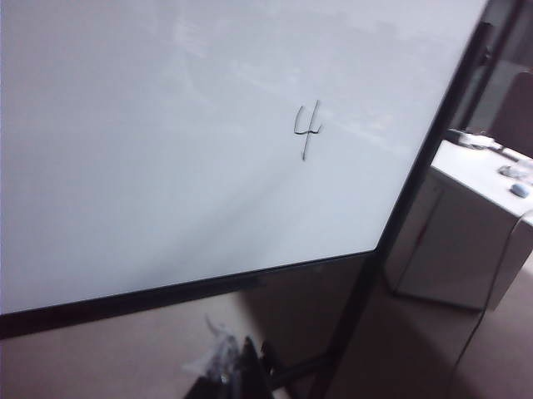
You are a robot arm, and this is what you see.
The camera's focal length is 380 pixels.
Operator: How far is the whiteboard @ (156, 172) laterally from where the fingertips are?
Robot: Left: 14 centimeters
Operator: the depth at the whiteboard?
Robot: 48 centimeters
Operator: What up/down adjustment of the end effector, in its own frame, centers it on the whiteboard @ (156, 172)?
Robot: Down: 12 centimeters
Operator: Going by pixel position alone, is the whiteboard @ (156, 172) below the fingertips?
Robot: No
